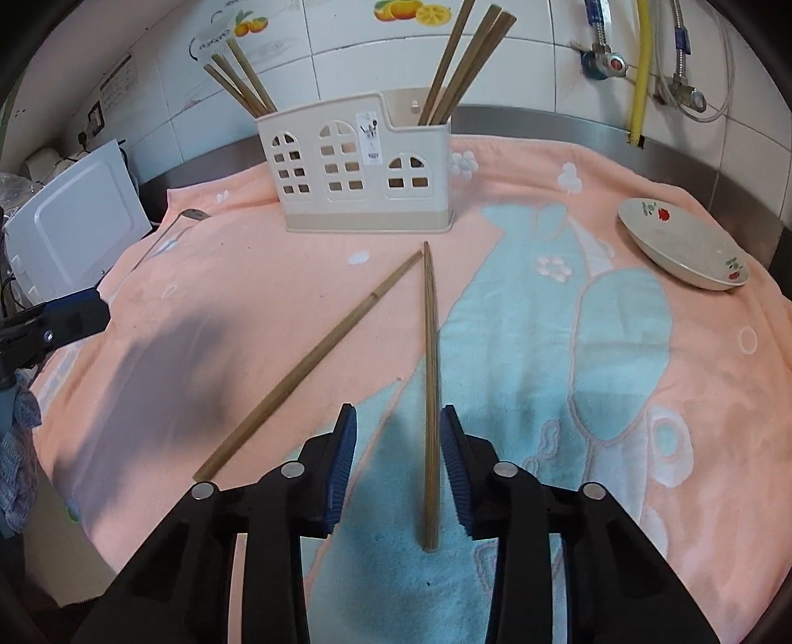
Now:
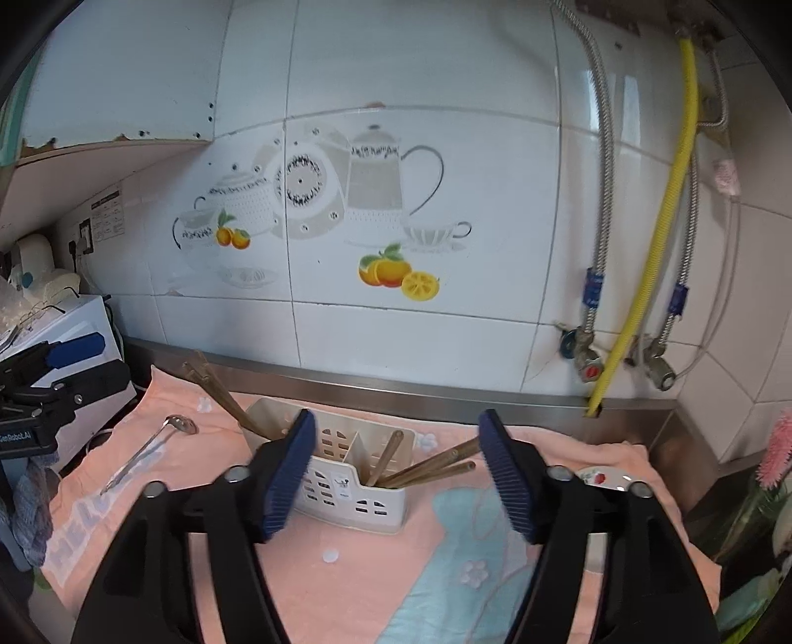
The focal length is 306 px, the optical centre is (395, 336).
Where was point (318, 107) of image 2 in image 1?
out of view
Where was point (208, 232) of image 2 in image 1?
[225, 33]
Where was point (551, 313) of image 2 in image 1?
[564, 34]
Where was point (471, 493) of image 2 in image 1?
[526, 208]
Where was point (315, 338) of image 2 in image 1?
[336, 81]
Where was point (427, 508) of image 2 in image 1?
[477, 214]
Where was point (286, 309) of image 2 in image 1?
[306, 65]
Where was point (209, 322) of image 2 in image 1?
[227, 111]
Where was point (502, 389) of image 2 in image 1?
[535, 108]
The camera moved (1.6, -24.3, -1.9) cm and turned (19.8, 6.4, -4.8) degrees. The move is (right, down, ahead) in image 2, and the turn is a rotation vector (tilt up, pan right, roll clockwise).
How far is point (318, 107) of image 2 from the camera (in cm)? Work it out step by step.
In image 1: out of view, so can't triangulate
Depth ≈ 28.0 cm
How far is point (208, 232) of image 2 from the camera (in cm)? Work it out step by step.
In image 1: (225, 33)
Lens distortion: too large to triangulate
Depth ≈ 37.6 cm
